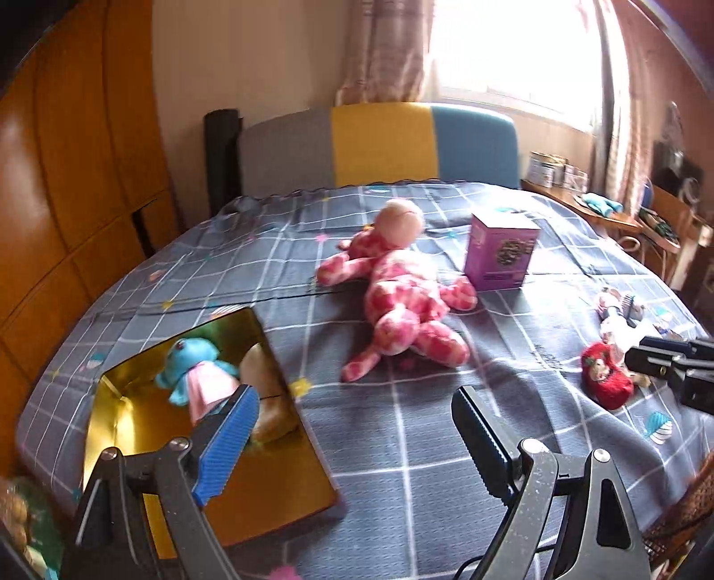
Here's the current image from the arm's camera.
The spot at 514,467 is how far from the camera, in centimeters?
About 6.1 centimeters
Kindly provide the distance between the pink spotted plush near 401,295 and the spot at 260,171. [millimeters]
About 904 millimeters
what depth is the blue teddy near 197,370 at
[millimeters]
About 272 millimeters
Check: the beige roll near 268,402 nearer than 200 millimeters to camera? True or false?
False
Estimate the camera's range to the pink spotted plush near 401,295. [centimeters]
About 29.1 centimeters
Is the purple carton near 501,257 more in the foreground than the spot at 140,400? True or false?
False
